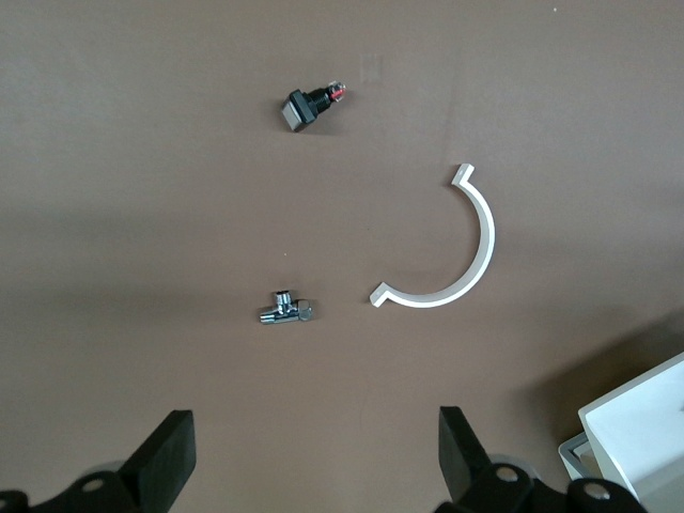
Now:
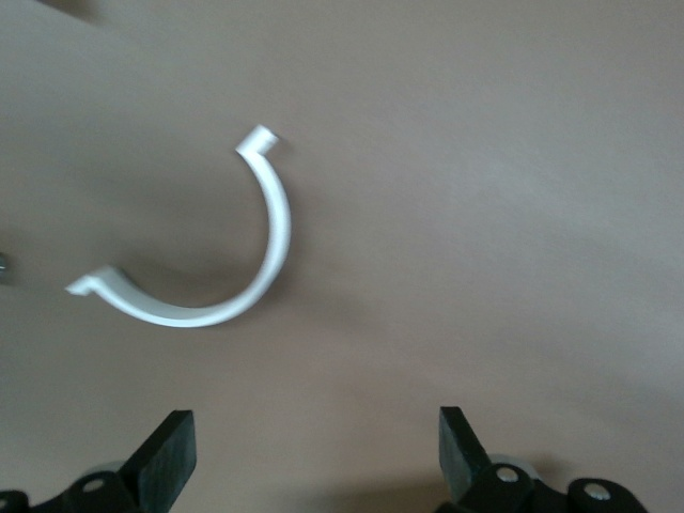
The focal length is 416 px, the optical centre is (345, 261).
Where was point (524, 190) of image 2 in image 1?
[620, 146]
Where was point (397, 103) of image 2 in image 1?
[533, 120]
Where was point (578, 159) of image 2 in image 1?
[648, 115]
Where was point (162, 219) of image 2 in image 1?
[407, 242]
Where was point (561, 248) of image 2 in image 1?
[651, 173]
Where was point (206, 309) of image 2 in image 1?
[451, 288]
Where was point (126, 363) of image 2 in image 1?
[403, 343]
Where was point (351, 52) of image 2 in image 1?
[499, 99]
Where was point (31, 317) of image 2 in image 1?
[336, 335]
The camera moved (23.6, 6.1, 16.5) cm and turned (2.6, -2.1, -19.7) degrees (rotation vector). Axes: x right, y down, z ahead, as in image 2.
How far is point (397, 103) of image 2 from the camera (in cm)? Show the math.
In image 1: (533, 120)
Lens distortion: small
With the camera's turn undone = (533, 120) rotated by (-2.6, 2.1, 19.7) degrees = (583, 212)
Parallax in x = 583 - 397 = 186 px
Pixels from centre = 583 - 345 = 238 px
Depth = (focal length * move right - pixels from centre * move ahead) / parallax = (416 * 23.6 - 238 * 16.5) / 186 = (9817.6 - 3927) / 186 = 5890.6 / 186 = 31.7 cm
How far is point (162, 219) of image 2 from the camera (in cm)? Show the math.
In image 1: (407, 242)
Lens distortion: small
With the camera's turn undone = (407, 242) rotated by (-2.6, 2.1, 19.7) degrees = (422, 285)
Parallax in x = 422 - 162 = 260 px
Pixels from centre = 422 - 345 = 77 px
Depth = (focal length * move right - pixels from centre * move ahead) / parallax = (416 * 23.6 - 77 * 16.5) / 260 = (9817.6 - 1270.5) / 260 = 8547.1 / 260 = 32.9 cm
